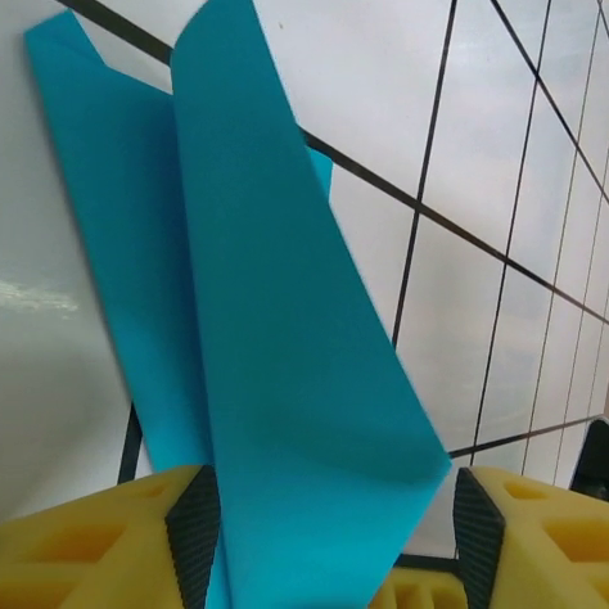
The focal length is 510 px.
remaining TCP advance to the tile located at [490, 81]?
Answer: Ignoring sideways offset, the tile located at [490, 81] is ahead of the fingertips along the gripper's pointing direction by 0.175m.
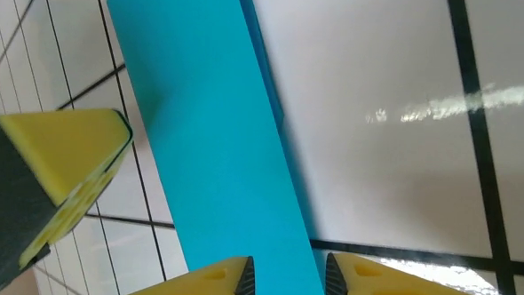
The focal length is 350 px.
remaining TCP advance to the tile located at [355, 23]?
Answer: Ignoring sideways offset, the tile located at [355, 23] is ahead of the fingertips along the gripper's pointing direction by 0.041m.
